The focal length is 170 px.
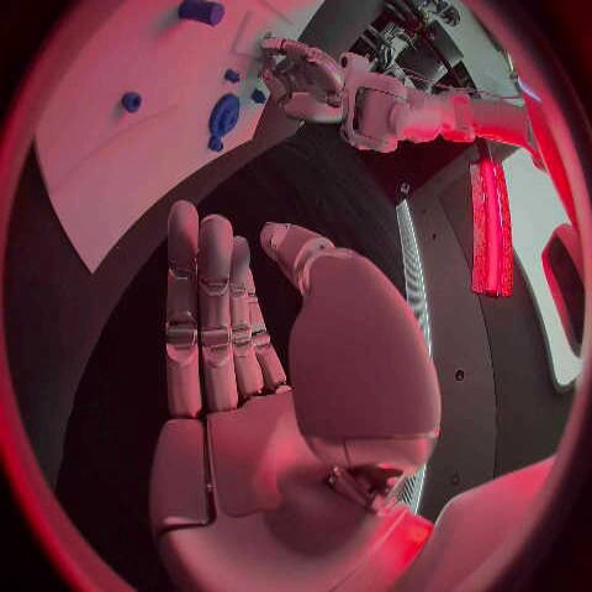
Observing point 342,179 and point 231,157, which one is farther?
point 342,179

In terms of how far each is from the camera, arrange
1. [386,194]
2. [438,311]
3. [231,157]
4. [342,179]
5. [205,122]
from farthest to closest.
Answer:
[386,194]
[342,179]
[438,311]
[231,157]
[205,122]

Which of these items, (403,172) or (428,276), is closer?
(428,276)

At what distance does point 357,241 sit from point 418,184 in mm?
1876

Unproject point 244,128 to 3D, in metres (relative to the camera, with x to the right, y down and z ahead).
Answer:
(-0.098, -0.283, 0.273)

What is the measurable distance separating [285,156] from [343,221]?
64.9 cm

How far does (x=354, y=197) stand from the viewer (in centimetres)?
155.0

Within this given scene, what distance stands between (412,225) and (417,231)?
0.602 feet

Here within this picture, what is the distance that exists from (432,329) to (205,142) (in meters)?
1.61

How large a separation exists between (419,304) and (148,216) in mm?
1799

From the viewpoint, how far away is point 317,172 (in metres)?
1.32

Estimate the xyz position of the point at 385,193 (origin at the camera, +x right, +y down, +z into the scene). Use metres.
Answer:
(1.507, -1.329, 2.213)

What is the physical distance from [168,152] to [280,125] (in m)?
0.44

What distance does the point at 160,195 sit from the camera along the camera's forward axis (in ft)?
0.59

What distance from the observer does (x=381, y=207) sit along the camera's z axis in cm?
191.0

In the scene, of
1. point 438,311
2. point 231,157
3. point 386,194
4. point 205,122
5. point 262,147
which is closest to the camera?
point 205,122

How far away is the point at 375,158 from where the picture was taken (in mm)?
2022

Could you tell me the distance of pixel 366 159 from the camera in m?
2.08

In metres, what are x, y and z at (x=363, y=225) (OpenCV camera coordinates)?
(0.705, -0.562, 1.481)

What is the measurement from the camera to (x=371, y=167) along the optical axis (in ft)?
6.89

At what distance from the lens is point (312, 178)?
1.25 m

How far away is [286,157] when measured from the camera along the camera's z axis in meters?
1.16
